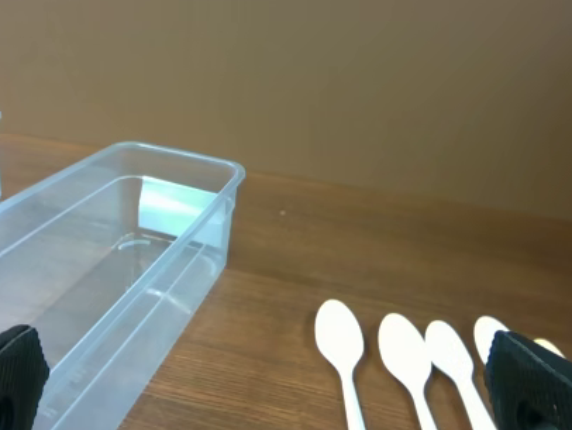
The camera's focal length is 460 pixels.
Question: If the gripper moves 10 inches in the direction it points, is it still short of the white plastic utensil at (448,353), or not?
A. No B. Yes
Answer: A.

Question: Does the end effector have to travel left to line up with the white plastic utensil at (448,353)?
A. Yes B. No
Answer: B.

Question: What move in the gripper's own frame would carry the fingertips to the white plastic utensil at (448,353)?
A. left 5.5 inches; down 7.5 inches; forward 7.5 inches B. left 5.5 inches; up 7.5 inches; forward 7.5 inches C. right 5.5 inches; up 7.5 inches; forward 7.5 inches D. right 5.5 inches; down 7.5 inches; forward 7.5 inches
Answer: D.

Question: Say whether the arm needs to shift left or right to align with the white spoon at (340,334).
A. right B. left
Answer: A.

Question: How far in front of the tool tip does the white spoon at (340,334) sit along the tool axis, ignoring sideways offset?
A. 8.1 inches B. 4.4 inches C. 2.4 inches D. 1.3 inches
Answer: A.

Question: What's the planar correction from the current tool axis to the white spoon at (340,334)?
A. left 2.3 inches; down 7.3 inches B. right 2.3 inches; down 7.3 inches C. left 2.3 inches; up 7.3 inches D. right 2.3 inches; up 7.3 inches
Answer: B.

